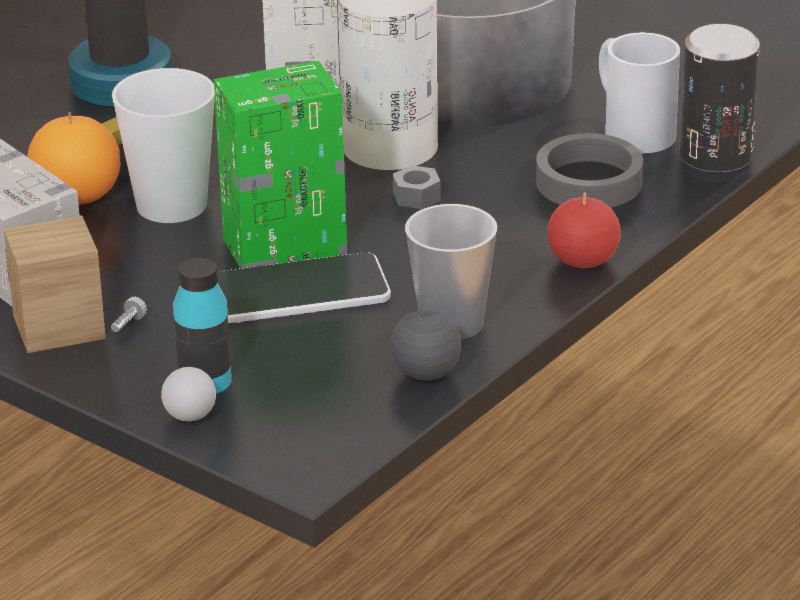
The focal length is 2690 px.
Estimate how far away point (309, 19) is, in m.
2.450
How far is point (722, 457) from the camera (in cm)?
351.2
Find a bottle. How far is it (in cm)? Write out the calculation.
Location: (202, 322)
Edge pixels: (196, 258), (204, 371)
Apparent size = sqrt((204 - 196)^2 + (371 - 258)^2) = 113 px
Physical size: about 9.1 cm
Depth = focal length * physical size / apparent size = 2690 * 9.1 / 113 = 216.6 cm
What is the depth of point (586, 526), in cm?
339.2
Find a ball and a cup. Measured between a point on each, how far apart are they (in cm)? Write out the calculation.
Ball: pixel (425, 345), depth: about 212.5 cm
Cup: pixel (452, 262), depth: about 215.7 cm
Gap across the image: about 7.0 cm
Depth gap = 215.7 - 212.5 = 3.2 cm
Straight-line distance = sqrt(gap across the image^2 + depth gap^2) = sqrt(7.0^2 + 3.2^2) = 7.7 cm
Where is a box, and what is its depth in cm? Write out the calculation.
Location: (281, 165)
Edge pixels: (276, 68), (288, 261)
Apparent size = sqrt((288 - 276)^2 + (261 - 68)^2) = 193 px
Physical size: about 16.6 cm
Depth = focal length * physical size / apparent size = 2690 * 16.6 / 193 = 231.4 cm
